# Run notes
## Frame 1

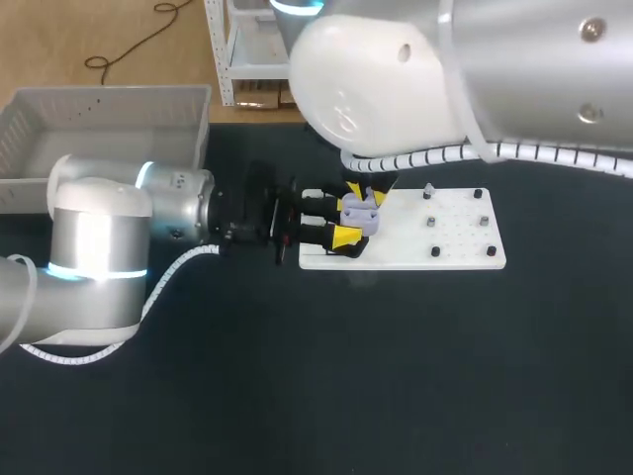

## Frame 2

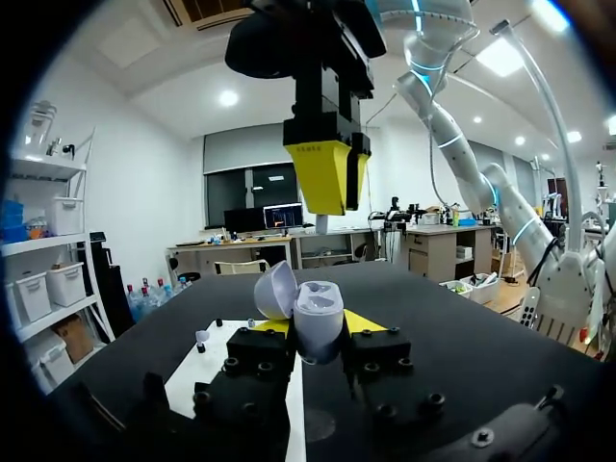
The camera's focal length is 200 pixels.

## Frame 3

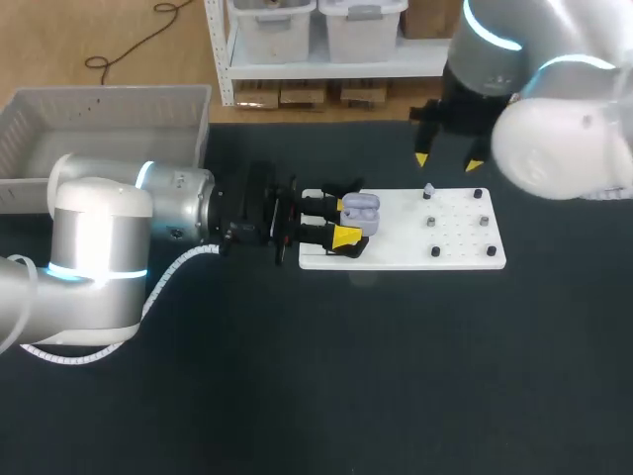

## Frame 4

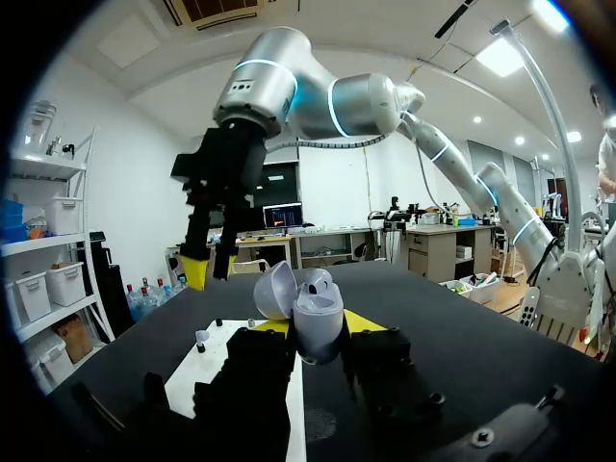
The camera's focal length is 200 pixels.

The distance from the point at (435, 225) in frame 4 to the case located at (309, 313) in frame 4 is 246cm.
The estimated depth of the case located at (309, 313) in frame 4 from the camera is 9cm.
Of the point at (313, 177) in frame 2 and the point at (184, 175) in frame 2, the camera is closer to the point at (313, 177) in frame 2.
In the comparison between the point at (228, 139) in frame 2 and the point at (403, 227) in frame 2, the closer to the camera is the point at (403, 227) in frame 2.
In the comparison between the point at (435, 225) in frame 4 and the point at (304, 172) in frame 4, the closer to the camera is the point at (435, 225) in frame 4.
